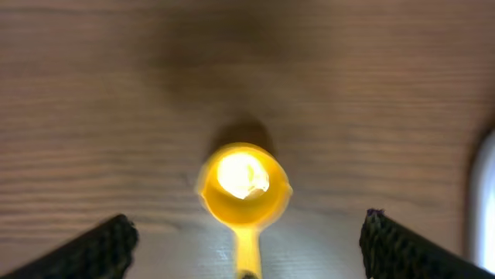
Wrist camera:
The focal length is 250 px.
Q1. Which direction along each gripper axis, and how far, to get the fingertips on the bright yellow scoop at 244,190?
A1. left: 0.4 cm, down: 6.1 cm, forward: 10.4 cm

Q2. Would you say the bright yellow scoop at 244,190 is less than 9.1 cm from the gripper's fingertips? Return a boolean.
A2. false

